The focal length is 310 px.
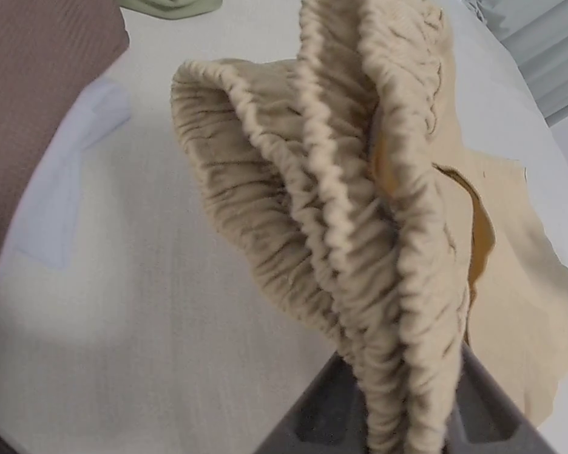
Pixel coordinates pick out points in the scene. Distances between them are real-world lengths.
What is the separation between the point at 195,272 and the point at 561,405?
37.6 centimetres

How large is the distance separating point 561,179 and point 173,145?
93.1 cm

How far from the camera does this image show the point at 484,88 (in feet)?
1.610

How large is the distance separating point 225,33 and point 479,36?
99.4cm

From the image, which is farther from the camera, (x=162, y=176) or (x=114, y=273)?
(x=162, y=176)

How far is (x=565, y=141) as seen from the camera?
56.96 inches

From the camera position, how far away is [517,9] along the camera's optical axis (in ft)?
2.958

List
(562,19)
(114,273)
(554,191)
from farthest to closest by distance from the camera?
(562,19), (554,191), (114,273)

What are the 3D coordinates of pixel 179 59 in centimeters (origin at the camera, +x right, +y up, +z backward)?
(-6.4, 8.9, -16.7)

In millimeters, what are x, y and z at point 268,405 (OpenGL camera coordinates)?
(-10, -76, -134)

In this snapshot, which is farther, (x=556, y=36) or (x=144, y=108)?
(x=556, y=36)

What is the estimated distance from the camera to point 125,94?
0.468 ft

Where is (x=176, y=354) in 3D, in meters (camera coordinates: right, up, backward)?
(-0.044, -0.049, -0.126)

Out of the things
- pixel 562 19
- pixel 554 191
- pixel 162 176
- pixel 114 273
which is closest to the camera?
pixel 114 273

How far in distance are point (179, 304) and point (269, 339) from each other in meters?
0.041

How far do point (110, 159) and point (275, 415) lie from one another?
0.420 feet

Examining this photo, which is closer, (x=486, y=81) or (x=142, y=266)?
(x=142, y=266)

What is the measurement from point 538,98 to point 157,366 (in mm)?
2148

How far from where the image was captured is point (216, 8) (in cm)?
19.1

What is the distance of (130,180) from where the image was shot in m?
0.138

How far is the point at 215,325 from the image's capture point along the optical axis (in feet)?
0.452

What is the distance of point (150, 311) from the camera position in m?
0.127

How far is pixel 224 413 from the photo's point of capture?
0.126 meters
